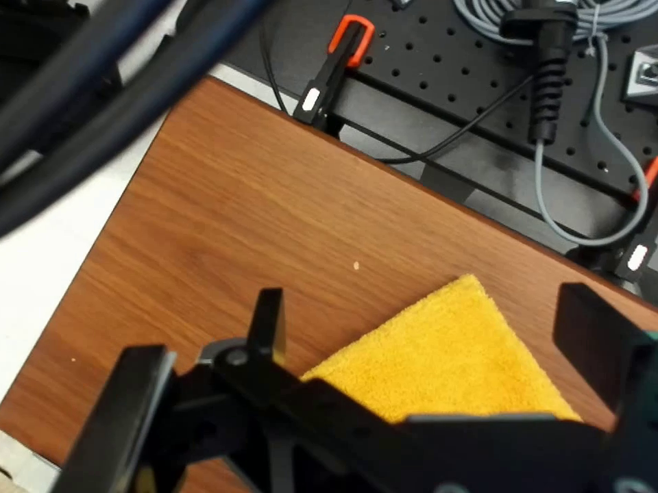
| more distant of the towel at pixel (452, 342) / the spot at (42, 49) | the spot at (42, 49) |
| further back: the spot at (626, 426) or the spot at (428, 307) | the spot at (428, 307) |
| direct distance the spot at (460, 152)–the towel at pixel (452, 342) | 0.170 m |
